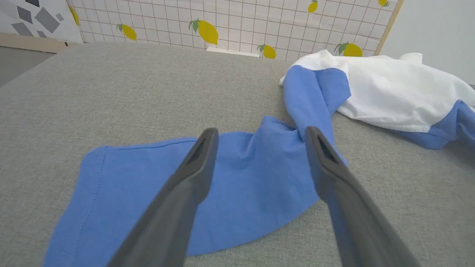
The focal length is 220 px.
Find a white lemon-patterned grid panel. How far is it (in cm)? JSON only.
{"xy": [236, 4], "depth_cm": 81.8}
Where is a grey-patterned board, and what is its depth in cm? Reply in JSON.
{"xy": [10, 4], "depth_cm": 88.3}
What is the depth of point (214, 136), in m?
0.101
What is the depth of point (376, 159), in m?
0.235
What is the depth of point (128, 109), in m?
0.262
